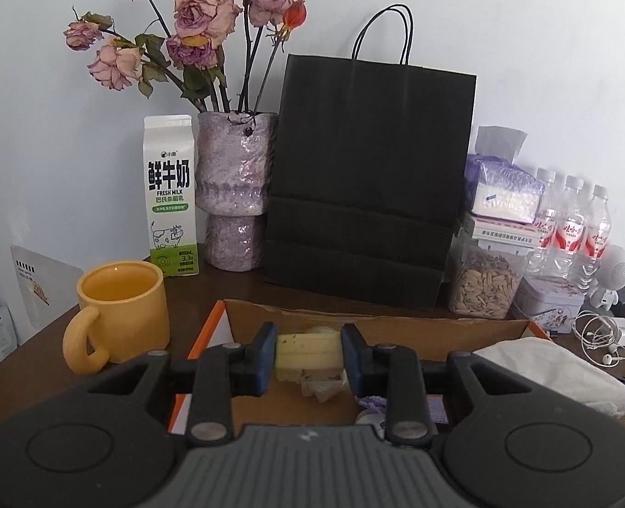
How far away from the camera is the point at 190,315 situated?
399 mm

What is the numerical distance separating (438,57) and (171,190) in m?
0.444

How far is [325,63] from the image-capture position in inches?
15.67

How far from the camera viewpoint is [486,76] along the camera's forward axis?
43.4 cm

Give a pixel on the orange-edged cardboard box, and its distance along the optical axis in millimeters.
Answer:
(372, 324), 310 millimeters

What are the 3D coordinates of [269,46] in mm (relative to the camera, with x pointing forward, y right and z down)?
(477, -69, -334)

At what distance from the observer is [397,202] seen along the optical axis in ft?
1.404

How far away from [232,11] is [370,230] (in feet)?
1.081

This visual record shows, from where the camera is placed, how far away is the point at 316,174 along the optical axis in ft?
1.456

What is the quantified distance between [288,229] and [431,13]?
0.410m

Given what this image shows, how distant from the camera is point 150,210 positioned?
0.430 metres

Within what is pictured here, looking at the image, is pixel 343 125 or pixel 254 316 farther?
pixel 343 125

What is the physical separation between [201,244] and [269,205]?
17.1cm

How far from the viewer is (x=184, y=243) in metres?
0.469

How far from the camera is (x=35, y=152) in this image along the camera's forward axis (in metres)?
0.671

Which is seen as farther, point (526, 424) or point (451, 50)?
point (451, 50)

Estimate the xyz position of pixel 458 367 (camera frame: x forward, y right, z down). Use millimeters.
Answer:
(87, 41, 32)

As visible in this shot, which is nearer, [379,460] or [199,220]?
[379,460]
